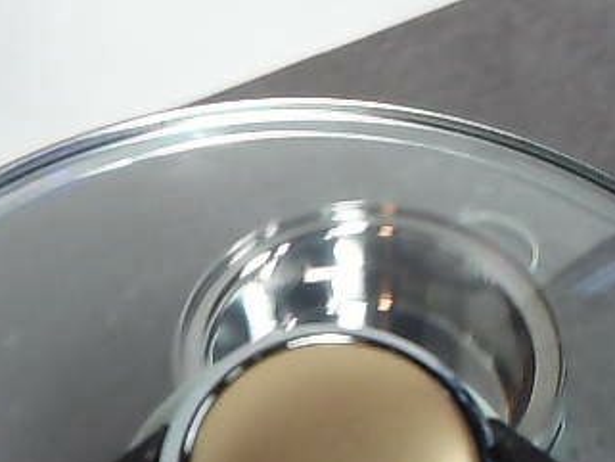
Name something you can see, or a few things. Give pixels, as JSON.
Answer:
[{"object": "clear glass lid", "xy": [50, 334]}]

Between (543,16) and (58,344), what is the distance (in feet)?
2.963

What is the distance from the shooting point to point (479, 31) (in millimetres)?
991

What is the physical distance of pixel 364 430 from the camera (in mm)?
102

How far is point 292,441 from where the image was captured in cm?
10.1

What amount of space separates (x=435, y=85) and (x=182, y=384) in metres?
0.779

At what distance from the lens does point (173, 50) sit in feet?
2.884

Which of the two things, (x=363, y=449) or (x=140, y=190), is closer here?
(x=363, y=449)

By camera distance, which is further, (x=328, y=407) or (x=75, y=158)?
(x=75, y=158)

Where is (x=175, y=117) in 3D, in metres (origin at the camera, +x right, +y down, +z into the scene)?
(-0.033, -0.028, 0.219)

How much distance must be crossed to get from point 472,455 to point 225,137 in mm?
134

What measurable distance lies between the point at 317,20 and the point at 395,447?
889mm

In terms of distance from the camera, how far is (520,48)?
3.154 ft

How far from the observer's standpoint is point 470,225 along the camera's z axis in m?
0.203

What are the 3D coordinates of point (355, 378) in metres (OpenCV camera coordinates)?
(0.006, 0.018, 0.106)

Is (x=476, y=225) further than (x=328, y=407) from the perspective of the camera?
Yes

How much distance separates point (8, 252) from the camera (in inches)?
8.17

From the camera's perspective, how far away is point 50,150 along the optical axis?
0.696 feet
